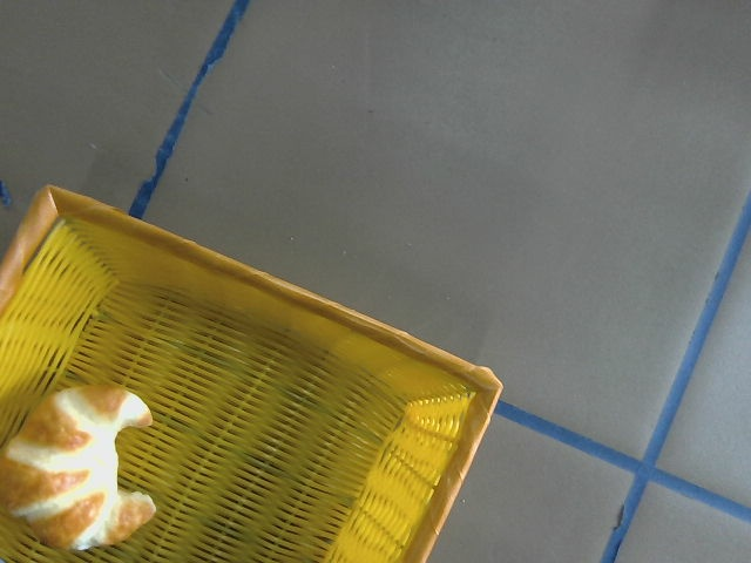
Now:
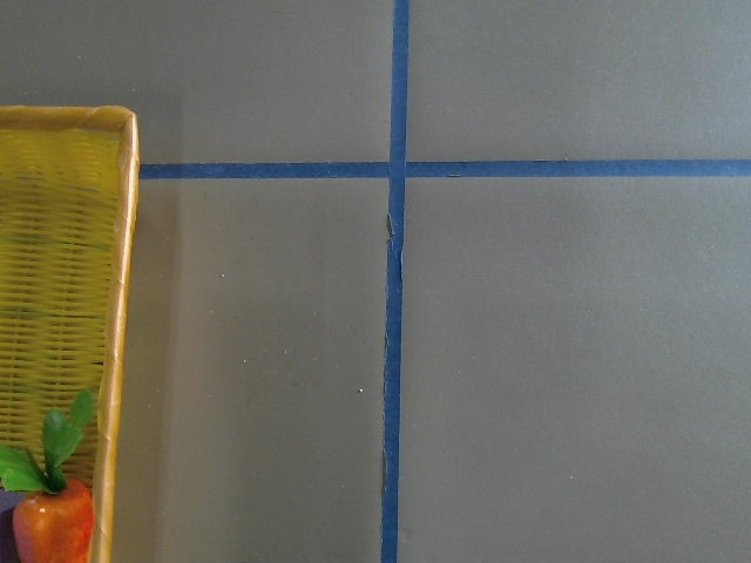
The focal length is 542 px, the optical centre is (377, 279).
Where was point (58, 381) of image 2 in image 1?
[279, 546]
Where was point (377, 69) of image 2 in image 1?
[661, 377]
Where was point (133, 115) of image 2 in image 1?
[500, 386]
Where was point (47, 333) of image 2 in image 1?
[287, 497]
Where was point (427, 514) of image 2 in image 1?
out of view
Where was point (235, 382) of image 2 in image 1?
out of view
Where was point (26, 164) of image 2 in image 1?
[344, 345]
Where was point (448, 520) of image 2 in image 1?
out of view
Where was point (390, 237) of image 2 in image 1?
[617, 525]
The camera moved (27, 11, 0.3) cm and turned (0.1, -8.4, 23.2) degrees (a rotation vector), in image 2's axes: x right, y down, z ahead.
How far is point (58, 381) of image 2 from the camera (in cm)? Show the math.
In image 1: (279, 546)
Lens distortion: small
Without the rotation = (279, 546) rotated by (-0.1, 8.4, -23.2) degrees = (470, 548)
Parallax in x = 470 - 58 = 412 px
Pixels from centre = 470 - 377 = 93 px
Depth = (focal length * move right - pixels from centre * move ahead) / parallax = (542 * 27 - 93 * 0.3) / 412 = (14634 - 27.9) / 412 = 14606.1 / 412 = 35.5 cm
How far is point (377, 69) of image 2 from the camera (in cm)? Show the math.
In image 1: (661, 377)
Lens distortion: small
Without the rotation = (661, 377) rotated by (-0.1, 8.4, -23.2) degrees = (788, 239)
Parallax in x = 788 - 377 = 411 px
Pixels from centre = 788 - 377 = 411 px
Depth = (focal length * move right - pixels from centre * move ahead) / parallax = (542 * 27 - 411 * 0.3) / 411 = (14634 - 123.3) / 411 = 14510.7 / 411 = 35.3 cm
